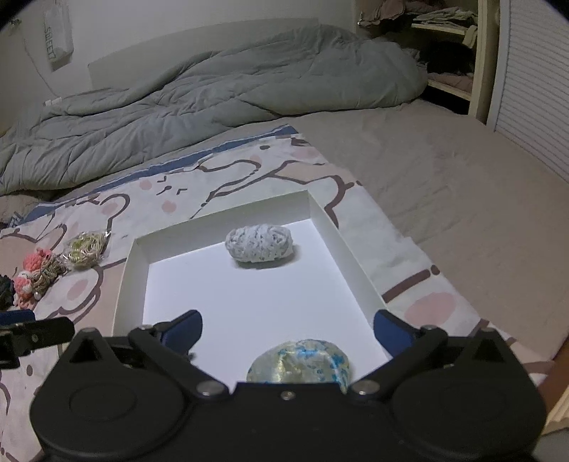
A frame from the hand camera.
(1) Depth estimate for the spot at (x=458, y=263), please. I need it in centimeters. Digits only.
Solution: 32.8
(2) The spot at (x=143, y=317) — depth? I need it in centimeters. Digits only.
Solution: 29.4
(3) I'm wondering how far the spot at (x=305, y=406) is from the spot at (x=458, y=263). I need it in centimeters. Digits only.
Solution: 36.8
